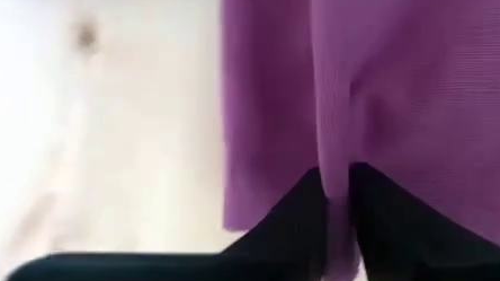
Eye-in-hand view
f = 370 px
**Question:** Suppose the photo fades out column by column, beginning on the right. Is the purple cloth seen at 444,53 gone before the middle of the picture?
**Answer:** yes

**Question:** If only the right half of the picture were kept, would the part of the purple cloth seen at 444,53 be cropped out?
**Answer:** no

